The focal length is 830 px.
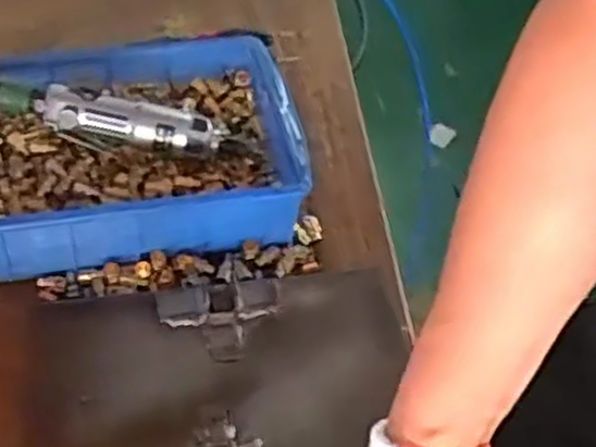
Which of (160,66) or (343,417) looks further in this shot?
(160,66)

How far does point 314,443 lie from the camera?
1.996ft

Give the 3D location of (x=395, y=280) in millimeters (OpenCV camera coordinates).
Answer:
(82, 48, 720)

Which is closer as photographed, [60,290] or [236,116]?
[60,290]

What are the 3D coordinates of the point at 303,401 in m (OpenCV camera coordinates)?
(0.004, 0.135, 0.632)

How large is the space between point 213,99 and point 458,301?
0.433 meters

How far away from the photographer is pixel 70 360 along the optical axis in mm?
633

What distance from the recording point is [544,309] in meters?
0.427

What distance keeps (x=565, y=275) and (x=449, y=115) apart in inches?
63.90

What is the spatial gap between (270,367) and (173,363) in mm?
75

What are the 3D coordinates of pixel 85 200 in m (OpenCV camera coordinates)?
(-0.188, -0.021, 0.723)

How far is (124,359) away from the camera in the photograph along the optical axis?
0.635 meters

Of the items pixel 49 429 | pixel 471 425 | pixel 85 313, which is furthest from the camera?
pixel 85 313

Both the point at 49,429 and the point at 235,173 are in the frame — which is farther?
the point at 235,173

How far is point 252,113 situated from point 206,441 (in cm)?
31.4

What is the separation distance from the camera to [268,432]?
2.004 feet

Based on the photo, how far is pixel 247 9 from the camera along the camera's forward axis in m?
1.033

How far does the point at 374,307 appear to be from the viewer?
695 millimetres

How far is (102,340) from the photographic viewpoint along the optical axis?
2.111 feet

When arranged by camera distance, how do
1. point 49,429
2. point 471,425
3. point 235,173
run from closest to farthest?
point 471,425 → point 49,429 → point 235,173

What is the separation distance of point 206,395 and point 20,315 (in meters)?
0.173

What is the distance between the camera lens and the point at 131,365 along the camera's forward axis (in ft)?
2.075

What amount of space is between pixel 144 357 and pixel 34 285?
0.123 m
